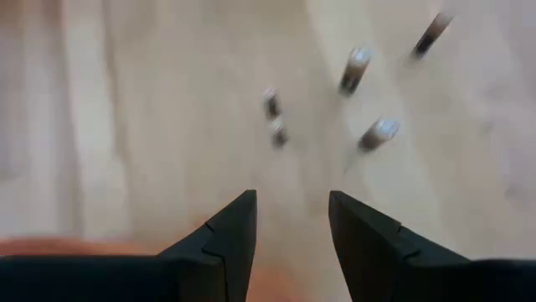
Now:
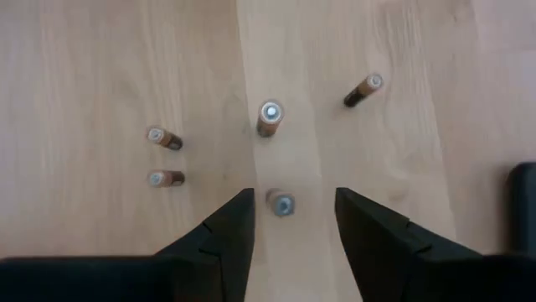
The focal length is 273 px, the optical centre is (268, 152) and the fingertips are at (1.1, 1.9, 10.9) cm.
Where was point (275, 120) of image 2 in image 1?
[363, 63]
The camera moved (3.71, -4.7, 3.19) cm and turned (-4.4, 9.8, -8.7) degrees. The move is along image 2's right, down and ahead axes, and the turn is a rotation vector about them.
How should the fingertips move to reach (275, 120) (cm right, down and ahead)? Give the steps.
Same point in image 1: (363, 63)
Lens distortion: small
Corrected for the turn = (363, 63) rotated by (4.4, -9.8, 8.7) degrees = (328, 56)
Shift in y = 56 - 120 = -64 px
Pixels from centre = 56 - 152 = -96 px
Depth = (focal length * move down - pixels from centre * move ahead) / shift = (273 * (-4.7) - (-96) * 3.19) / (-64) = (-1283.1 - (-306.24)) / (-64) = -976.86 / (-64) = 15.3 cm
Right of the camera = (x - centre x) * depth / focal length = (275 - 268) * 15.3 / 273 = 0.4 cm
Down from the camera = (y - centre y) * depth / focal length = (120 - 152) * 15.3 / 273 = -1.8 cm
From the fingertips = (right, down, depth) - fingertips = (0.4, -1.8, 15.3) - (1.1, 1.9, 10.9) = (-0.7, -3.7, 4.4) cm
Between the fingers? no
